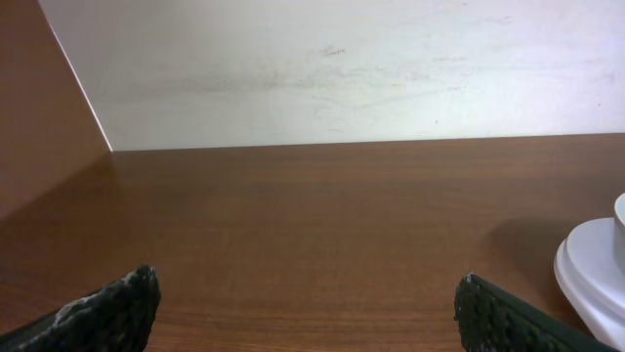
Measured against the claw, the white digital scale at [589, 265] lies right.
The approach-axis offset between the TCP and the white digital scale is 0.130 m.
